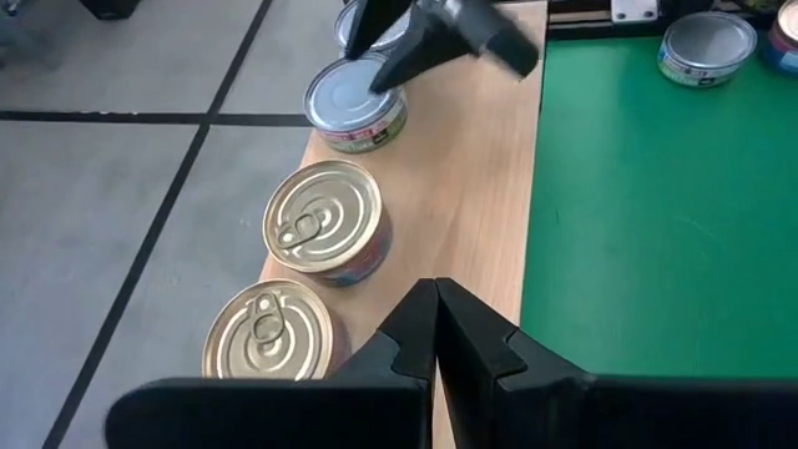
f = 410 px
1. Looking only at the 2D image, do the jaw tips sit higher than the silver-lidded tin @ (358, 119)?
No
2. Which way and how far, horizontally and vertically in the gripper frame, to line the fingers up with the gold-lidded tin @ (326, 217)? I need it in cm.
left: 6.1, down: 2.9
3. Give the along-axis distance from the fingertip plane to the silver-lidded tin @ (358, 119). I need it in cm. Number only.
22.0
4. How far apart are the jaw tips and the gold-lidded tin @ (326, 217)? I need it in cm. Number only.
17.2
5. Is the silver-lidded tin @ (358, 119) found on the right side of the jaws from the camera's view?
No
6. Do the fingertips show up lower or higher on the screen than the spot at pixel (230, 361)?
Higher
